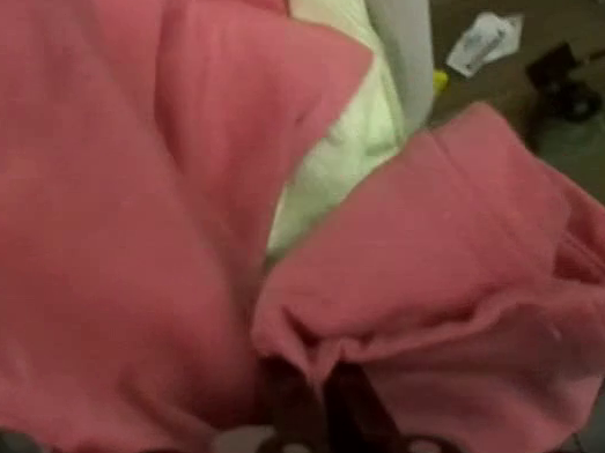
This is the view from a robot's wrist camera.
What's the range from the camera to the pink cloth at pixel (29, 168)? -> 16.0 centimeters.
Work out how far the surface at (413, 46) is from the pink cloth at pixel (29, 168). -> 25.8 centimeters.
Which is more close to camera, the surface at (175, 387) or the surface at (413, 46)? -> The surface at (175, 387).
